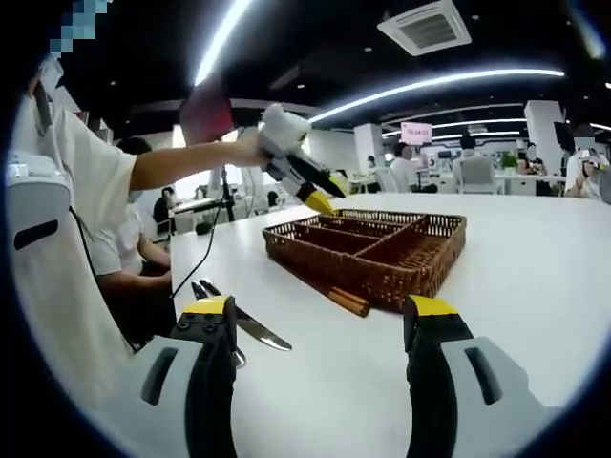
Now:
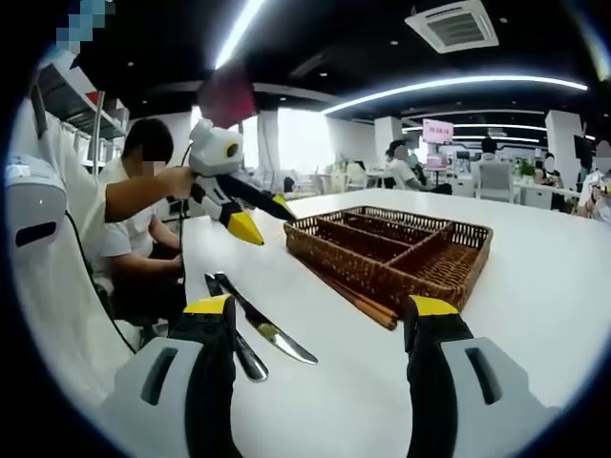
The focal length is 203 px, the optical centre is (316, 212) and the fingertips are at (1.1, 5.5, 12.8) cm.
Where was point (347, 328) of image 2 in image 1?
[320, 318]
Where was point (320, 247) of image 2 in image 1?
[295, 247]
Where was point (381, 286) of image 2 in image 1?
[352, 277]
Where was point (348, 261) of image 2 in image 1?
[321, 257]
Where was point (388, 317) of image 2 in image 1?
[359, 305]
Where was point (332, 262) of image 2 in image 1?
[307, 260]
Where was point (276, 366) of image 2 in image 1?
[255, 355]
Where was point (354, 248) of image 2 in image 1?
[330, 247]
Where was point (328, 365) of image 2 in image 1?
[303, 352]
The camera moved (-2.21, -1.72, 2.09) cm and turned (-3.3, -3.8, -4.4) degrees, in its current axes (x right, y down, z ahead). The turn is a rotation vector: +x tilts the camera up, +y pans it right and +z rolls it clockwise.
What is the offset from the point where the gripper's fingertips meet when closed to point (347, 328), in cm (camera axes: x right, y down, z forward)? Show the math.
Match in image 1: (320, 318)
Lens distortion: too large to triangulate
Estimated depth ≈ 18.4 cm
Right of the camera ≈ 3.2 cm
Down from the camera ≈ 12.0 cm
Offset = (right, down, depth) - fingertips = (3.2, 12.0, 18.4) - (1.1, 5.5, 12.8) = (2.1, 6.5, 5.6) cm
Is that point where the fingertips would close? no
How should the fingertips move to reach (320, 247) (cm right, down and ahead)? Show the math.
Match in image 1: (295, 247)
Lens distortion: small
Without the rotation = (295, 247) rotated by (3.3, 3.8, 4.4) degrees = (306, 234)
Shift in x = 306 - 320 = -14 px
Pixels from centre = 306 - 316 = -10 px
Depth = (focal length × move right - pixels from centre × move ahead) / shift = (203 × (-2.21) - (-10) × 2.09) / (-14) = (-448.63 - (-20.9)) / (-14) = -427.73 / (-14) = 30.6 cm
Right of the camera = (x - centre x) × depth / focal length = (320 - 316) × 30.6 / 203 = 0.6 cm
Down from the camera = (y - centre y) × depth / focal length = (247 - 212) × 30.6 / 203 = 5.3 cm
Offset = (right, down, depth) - fingertips = (0.6, 5.3, 30.6) - (1.1, 5.5, 12.8) = (-0.5, -0.2, 17.8) cm
Is that point where the fingertips would close? no
